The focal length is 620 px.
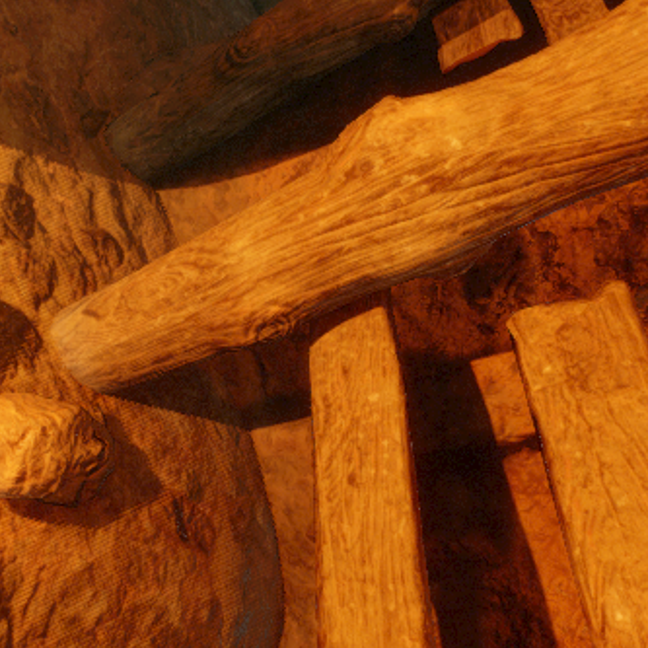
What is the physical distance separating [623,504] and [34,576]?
4.58 feet

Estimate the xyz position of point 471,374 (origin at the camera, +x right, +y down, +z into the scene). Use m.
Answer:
(0.47, 0.16, 2.13)

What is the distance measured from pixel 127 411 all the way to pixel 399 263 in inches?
42.7

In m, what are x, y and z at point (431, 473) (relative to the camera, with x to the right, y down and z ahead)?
(0.33, 0.48, 2.08)

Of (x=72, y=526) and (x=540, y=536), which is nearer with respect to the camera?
(x=72, y=526)

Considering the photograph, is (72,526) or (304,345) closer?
(72,526)

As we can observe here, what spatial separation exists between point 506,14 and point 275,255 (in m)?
1.12

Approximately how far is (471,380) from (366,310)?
1.92 ft

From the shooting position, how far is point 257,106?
98.0 inches

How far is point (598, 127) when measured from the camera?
1300mm

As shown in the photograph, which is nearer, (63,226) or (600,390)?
(600,390)

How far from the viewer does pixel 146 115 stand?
8.24ft

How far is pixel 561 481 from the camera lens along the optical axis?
125 cm

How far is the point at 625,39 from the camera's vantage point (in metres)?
1.27

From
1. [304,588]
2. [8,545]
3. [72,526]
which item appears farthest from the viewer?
[304,588]

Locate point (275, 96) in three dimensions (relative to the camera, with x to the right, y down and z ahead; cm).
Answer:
(-21, -91, 246)

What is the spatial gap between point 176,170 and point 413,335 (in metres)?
1.32

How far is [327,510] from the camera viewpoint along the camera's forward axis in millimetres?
1469

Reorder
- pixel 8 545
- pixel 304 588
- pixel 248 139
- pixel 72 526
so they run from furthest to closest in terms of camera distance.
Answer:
1. pixel 248 139
2. pixel 304 588
3. pixel 72 526
4. pixel 8 545

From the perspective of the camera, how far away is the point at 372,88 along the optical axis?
262 centimetres

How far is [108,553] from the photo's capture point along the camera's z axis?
178 centimetres

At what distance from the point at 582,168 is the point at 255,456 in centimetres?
158

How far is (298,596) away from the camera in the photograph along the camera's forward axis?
7.57 ft
